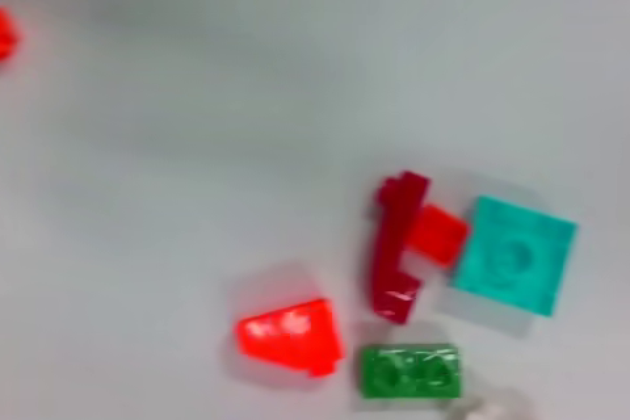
If you rescaled a life-size picture of the small red cube at (439,235) to the real size of the blue block at (517,248), would it get smaller? no
In a left-right flipped copy of this picture, which side would the blue block at (517,248) be on relative to the green block at (394,370), right or left? left
Going by the picture, should the small red cube at (439,235) be shifted right or left to make it less off-centre? left
If an opening were sized for the blue block at (517,248) but the small red cube at (439,235) needed to pass through, would it be too narrow or too wide? too wide
Suppose a fan blew on the blue block at (517,248) from the side that faces away from the centre of the picture. Which way would it get pushed, right or left? left
Does dragging the small red cube at (439,235) rightward take it away from the middle of the image? yes
